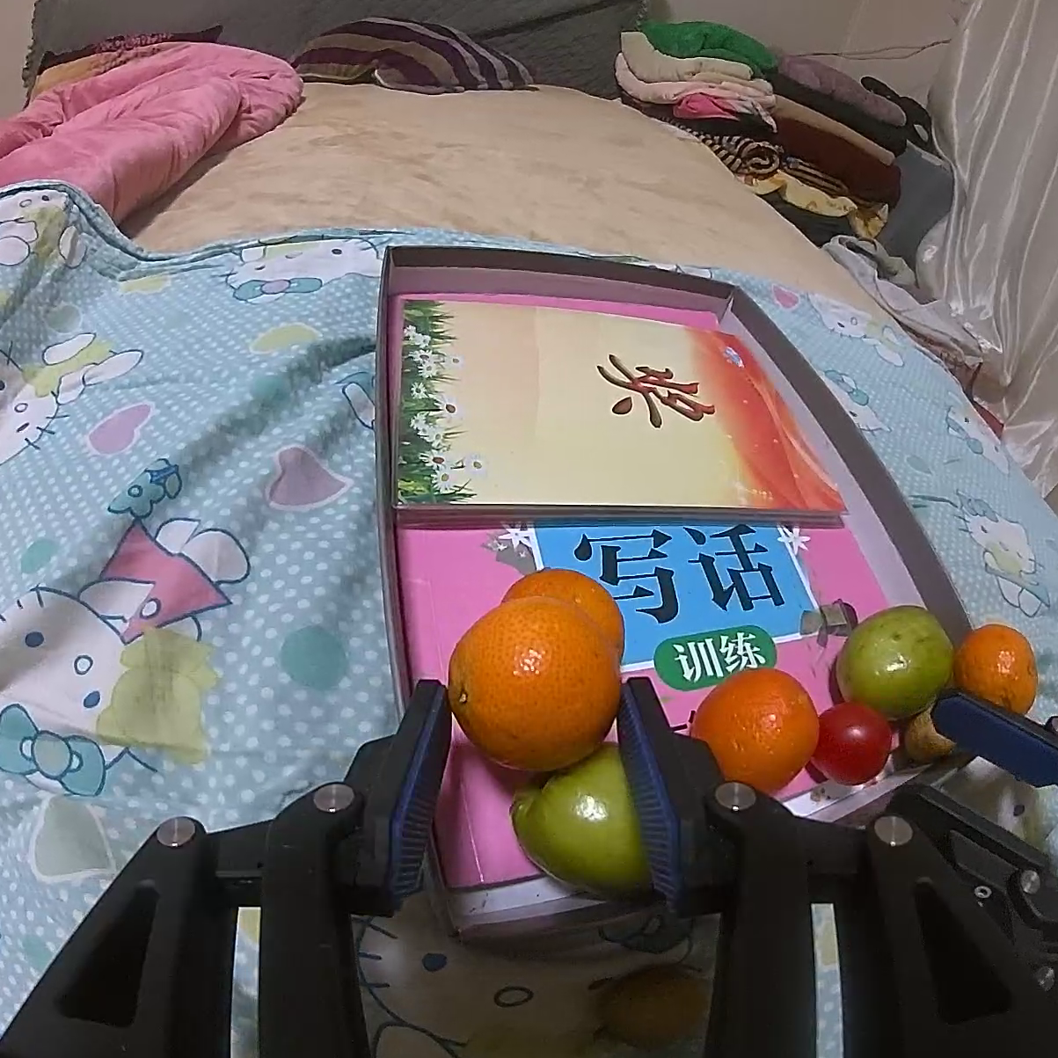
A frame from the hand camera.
Operator: Locate a green fruit and estimate the distance from the camera (centimeters).
Robot: (587, 819), 10.7 cm
Operator: Locate a shallow tray with one point.
Robot: (877, 502)
Operator: Locate an orange and estimate the distance from the camera (centimeters).
Robot: (532, 695), 10.4 cm
